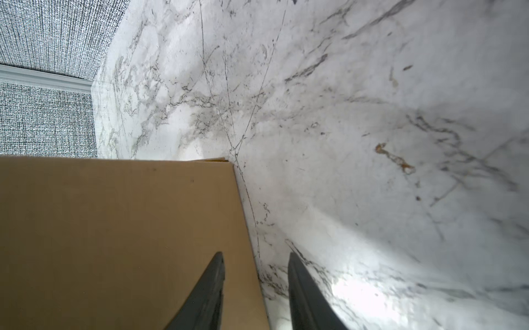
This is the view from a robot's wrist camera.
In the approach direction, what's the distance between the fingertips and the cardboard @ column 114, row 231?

0.5 cm forward.

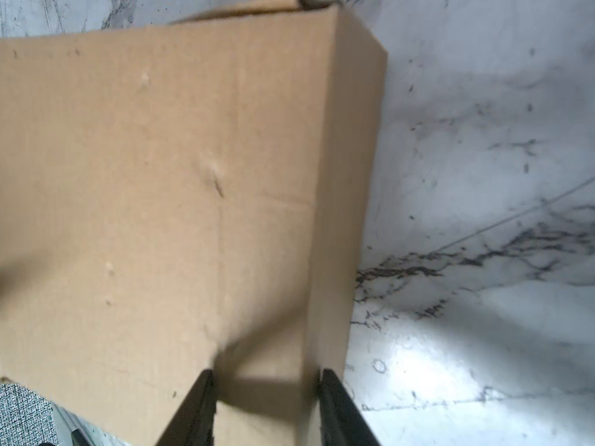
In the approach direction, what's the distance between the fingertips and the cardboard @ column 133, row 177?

2.7 cm forward.

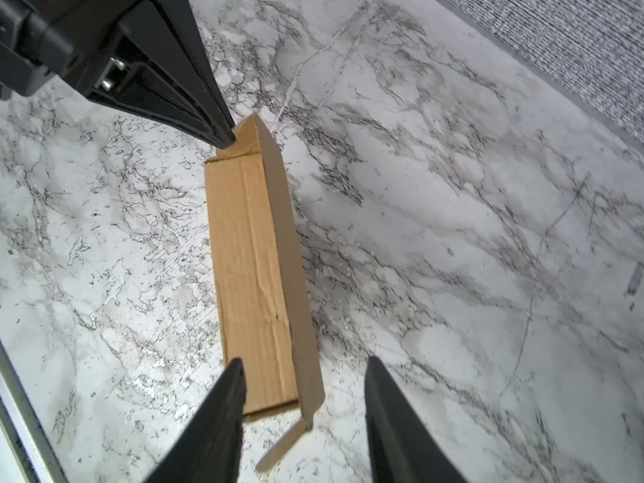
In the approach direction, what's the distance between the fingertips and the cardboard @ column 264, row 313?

6.5 cm forward.

